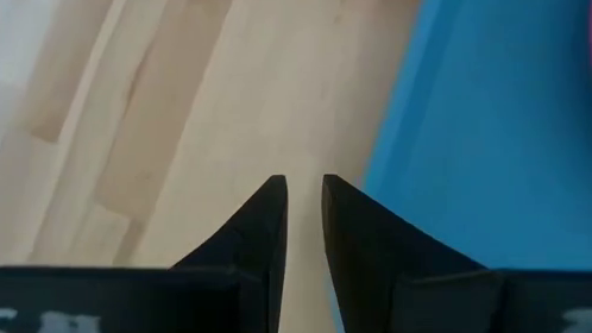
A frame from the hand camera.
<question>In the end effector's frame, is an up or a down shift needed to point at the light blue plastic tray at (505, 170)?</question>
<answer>down</answer>
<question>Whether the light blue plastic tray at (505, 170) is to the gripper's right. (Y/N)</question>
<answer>Y</answer>
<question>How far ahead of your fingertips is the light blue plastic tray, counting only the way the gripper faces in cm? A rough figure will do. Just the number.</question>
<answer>11</answer>
